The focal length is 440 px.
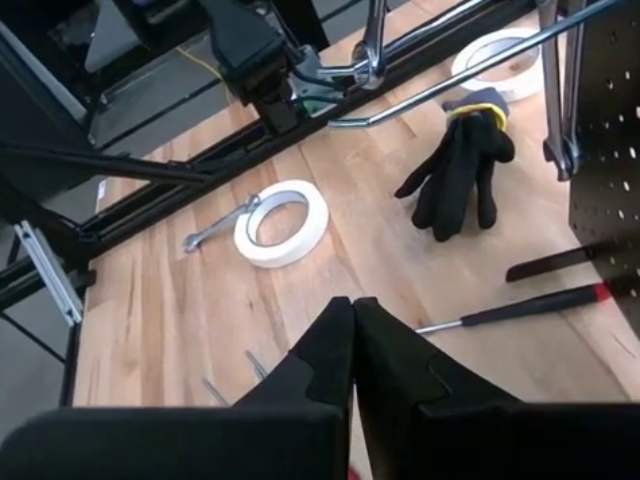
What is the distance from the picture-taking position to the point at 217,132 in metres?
0.71

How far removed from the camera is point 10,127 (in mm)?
2335

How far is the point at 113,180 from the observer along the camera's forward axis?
0.75 metres

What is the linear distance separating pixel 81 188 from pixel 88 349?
2315 millimetres

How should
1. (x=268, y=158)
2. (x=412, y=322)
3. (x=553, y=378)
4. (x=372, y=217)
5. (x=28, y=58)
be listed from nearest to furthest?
1. (x=553, y=378)
2. (x=412, y=322)
3. (x=372, y=217)
4. (x=268, y=158)
5. (x=28, y=58)

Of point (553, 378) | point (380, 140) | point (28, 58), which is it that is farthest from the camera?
point (28, 58)

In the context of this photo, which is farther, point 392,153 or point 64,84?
point 64,84

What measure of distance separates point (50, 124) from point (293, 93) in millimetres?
2361

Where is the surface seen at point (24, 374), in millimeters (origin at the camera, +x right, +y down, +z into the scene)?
(-1231, 559, 1787)

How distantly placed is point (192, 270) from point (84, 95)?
3.03 m

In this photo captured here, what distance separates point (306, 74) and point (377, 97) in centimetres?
11.5

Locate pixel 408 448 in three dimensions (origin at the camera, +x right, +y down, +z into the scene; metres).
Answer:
(0.013, 0.030, 0.062)

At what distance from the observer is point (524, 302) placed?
13.77 inches

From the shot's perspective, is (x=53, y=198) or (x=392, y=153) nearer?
(x=392, y=153)

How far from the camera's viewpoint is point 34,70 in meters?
2.48

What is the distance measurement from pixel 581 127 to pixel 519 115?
205 millimetres

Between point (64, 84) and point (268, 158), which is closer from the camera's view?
point (268, 158)

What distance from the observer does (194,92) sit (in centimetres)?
263.2

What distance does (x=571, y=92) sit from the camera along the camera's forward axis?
27.3cm

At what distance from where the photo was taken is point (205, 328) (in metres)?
0.48

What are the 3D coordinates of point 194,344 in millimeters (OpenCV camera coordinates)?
(-136, 114, 473)

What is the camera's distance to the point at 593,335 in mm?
323

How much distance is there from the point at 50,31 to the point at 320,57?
293.8 centimetres
